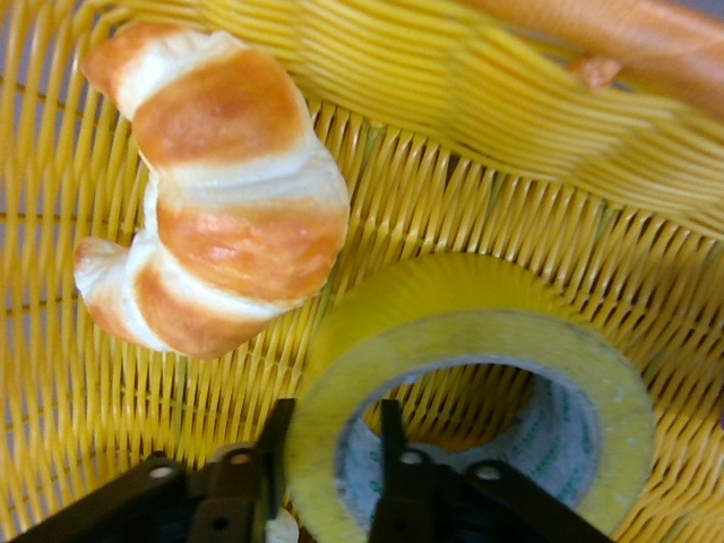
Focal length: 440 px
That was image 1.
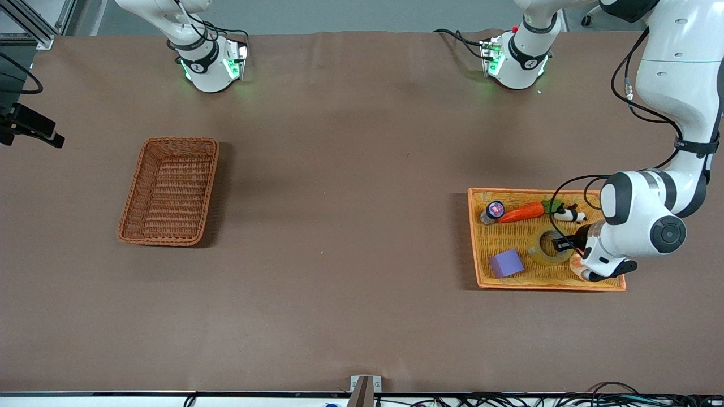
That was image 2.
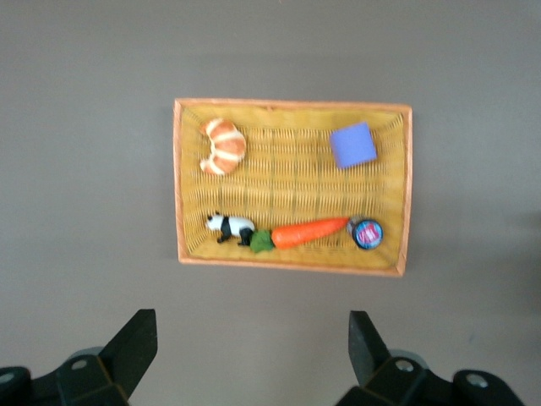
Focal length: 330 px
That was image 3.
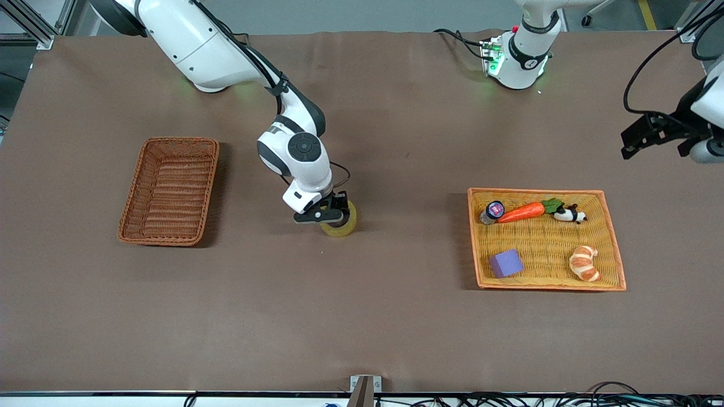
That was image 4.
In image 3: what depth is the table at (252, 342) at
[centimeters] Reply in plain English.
Estimated at 64.5 centimeters.
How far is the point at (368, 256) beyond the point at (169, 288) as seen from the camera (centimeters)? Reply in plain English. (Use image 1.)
Something like 4.3 centimeters.
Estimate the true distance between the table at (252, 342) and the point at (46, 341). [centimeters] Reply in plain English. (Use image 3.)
Just about 43.1 centimeters.
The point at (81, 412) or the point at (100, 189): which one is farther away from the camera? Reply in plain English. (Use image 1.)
The point at (81, 412) is more distant.
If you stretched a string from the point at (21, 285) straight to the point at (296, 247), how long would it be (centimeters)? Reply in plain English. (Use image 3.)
It comes to 56.9 centimeters.
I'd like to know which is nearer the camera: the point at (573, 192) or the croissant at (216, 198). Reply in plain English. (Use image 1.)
The croissant at (216, 198) is nearer.
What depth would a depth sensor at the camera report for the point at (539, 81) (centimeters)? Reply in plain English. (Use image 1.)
Maybe 10.0 centimeters.
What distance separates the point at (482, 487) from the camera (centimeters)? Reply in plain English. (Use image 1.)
Somewhere near 10.7 centimeters.
